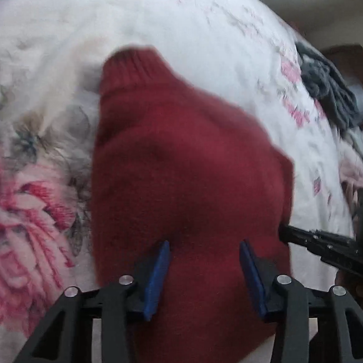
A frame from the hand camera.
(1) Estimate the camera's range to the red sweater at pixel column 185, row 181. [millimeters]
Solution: around 122 millimeters
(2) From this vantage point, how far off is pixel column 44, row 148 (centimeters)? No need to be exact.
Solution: around 10 centimeters
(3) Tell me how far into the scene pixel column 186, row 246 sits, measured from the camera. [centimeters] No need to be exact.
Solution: around 11 centimeters
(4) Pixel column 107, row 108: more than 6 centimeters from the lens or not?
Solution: yes
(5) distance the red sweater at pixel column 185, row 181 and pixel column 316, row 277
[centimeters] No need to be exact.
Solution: around 40 centimeters
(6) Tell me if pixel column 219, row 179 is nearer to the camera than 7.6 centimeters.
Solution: no
